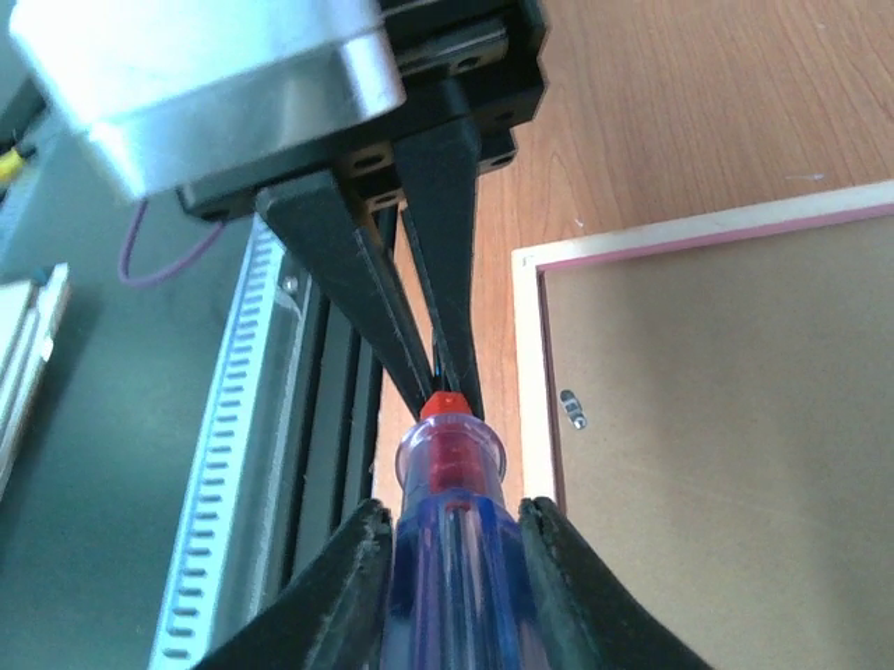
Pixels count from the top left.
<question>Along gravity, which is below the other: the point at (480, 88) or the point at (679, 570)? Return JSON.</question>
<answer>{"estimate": "point at (679, 570)"}</answer>
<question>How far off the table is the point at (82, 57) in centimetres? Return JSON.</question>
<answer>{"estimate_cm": 27.6}</answer>
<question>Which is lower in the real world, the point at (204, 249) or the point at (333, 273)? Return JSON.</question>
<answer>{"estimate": "point at (204, 249)"}</answer>
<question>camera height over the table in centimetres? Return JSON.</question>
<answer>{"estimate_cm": 30.2}</answer>
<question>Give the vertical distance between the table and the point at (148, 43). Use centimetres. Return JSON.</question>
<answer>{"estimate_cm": 27.4}</answer>
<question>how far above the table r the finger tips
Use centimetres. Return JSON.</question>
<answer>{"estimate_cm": 20.7}</answer>
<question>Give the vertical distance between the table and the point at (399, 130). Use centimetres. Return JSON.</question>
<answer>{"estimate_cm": 22.1}</answer>
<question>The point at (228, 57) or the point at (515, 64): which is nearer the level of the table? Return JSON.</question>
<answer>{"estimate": "point at (515, 64)"}</answer>
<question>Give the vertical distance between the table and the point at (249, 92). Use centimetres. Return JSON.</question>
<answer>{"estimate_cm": 26.6}</answer>
